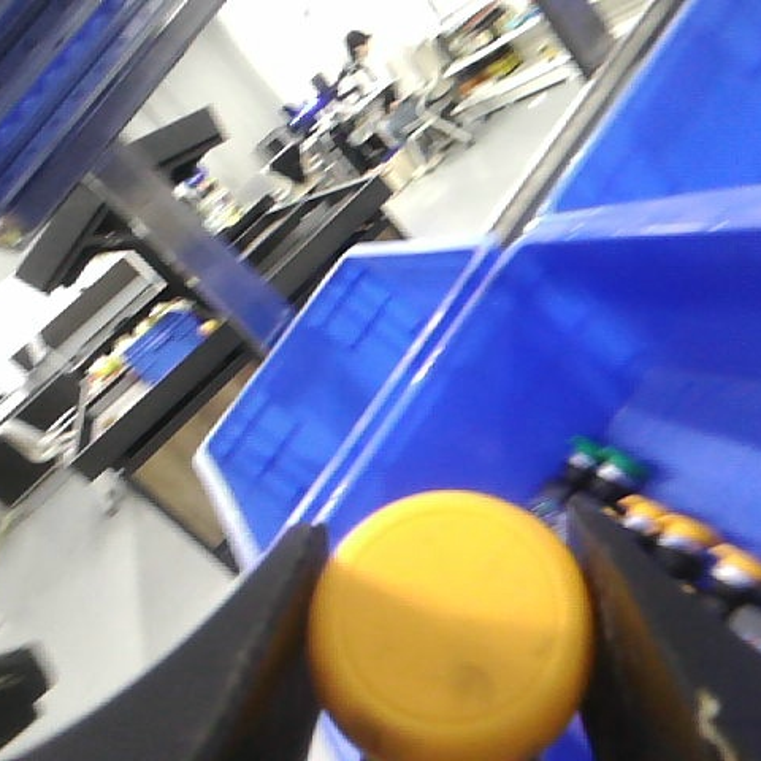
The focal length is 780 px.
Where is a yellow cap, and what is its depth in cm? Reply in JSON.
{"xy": [449, 638], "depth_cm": 9.8}
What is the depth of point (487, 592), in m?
0.10
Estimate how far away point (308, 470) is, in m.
0.99
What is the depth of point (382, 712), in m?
0.09
